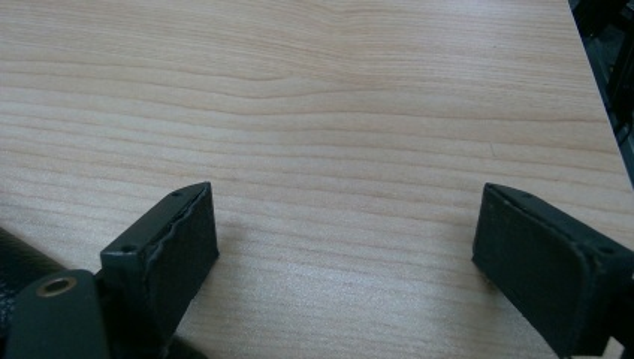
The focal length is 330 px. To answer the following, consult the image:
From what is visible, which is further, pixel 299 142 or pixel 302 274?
pixel 299 142

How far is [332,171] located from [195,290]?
0.058m

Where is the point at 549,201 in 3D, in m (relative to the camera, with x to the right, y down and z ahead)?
(0.078, 0.007, 0.107)

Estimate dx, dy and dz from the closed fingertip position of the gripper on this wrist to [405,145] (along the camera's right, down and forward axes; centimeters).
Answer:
(2.4, -1.9, 0.6)

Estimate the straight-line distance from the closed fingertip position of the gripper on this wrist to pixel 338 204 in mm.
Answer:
5

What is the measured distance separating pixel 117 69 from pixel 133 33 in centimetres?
2.3

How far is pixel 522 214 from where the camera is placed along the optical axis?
0.069 m

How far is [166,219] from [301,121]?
6.9 cm

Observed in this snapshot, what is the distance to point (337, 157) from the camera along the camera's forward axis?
0.116 metres

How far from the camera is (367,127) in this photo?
0.401 ft

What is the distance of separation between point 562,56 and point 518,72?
25mm

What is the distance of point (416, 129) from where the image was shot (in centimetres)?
12.2

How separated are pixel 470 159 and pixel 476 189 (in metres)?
0.012

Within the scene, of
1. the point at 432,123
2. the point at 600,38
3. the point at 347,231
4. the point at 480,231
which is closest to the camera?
the point at 480,231

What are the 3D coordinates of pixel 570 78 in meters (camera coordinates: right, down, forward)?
(0.106, -0.042, 0.134)

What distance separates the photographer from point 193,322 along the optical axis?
9.0 centimetres

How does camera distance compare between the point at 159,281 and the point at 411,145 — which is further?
the point at 411,145

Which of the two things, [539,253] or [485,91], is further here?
[485,91]

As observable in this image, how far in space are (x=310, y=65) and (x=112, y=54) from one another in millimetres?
88

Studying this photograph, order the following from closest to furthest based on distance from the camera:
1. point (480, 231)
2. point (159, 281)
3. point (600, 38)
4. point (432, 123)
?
point (159, 281) → point (480, 231) → point (432, 123) → point (600, 38)

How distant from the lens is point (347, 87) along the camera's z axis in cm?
13.2

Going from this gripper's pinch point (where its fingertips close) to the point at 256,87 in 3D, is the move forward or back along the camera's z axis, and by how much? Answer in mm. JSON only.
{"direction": "forward", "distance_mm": 20}

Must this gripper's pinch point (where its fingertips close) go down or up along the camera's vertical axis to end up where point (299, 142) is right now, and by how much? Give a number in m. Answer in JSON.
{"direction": "up", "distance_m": 0.020}

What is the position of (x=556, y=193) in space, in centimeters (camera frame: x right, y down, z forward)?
(8.1, 0.5, 10.9)

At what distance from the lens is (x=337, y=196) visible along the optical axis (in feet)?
0.357

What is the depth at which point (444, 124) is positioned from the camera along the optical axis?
0.123 m

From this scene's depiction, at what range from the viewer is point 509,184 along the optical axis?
0.111m
